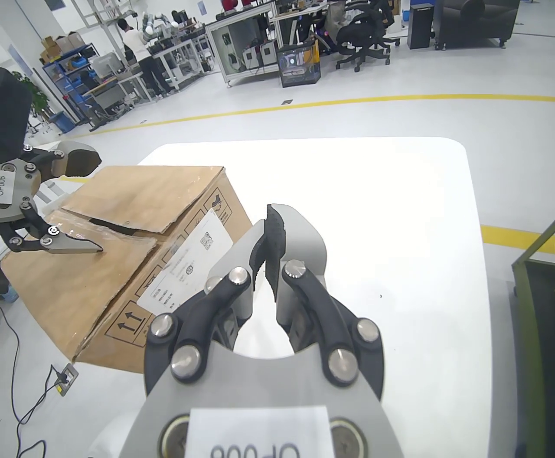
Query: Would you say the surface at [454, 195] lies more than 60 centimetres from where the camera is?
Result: Nope.
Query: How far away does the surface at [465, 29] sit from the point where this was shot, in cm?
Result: 214.2 centimetres.
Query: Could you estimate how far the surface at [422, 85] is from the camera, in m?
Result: 1.909 metres.
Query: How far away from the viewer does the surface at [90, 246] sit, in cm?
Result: 22.4 centimetres.
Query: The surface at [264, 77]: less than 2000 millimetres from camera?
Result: Nope.
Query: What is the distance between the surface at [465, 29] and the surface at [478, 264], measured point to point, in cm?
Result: 369.8 centimetres.
